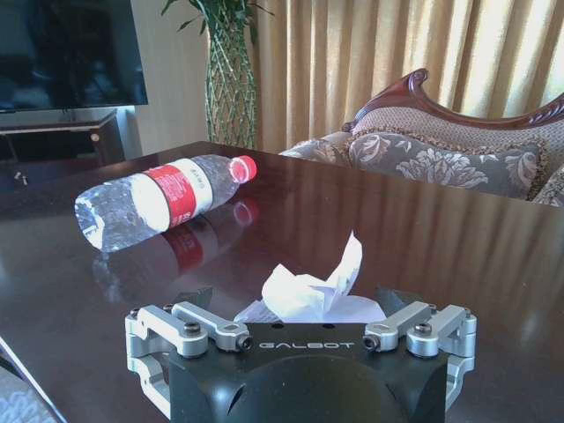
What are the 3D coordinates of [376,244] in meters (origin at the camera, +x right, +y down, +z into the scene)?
(0.091, 0.028, 0.320)

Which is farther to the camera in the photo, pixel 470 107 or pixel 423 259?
pixel 470 107

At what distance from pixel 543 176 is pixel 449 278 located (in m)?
1.192

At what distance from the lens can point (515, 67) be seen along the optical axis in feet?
5.554

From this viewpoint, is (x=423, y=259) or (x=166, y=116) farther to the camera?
(x=166, y=116)

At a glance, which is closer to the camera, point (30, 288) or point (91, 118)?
point (30, 288)

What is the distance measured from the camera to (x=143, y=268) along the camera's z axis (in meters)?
0.302

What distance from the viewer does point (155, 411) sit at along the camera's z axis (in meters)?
0.180

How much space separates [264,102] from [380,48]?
937mm

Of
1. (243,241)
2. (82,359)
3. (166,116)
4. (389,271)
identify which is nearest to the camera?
(82,359)

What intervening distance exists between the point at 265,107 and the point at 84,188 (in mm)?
2300

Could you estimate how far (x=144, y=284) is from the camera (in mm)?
280

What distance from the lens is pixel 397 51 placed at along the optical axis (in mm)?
2002

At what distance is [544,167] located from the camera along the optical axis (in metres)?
1.162

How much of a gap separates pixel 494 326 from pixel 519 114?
1.967m

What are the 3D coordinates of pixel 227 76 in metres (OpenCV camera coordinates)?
(-0.285, -0.778, 1.935)

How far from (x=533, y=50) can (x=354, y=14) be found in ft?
3.169

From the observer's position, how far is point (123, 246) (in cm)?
31.4

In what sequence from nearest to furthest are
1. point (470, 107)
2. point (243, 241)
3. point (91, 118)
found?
point (243, 241), point (470, 107), point (91, 118)

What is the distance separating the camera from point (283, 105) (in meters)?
2.563

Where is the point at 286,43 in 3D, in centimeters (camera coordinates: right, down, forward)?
(5.8, -117.9, 236.8)

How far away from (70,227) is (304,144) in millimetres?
1229

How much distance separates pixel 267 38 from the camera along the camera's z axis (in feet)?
7.967
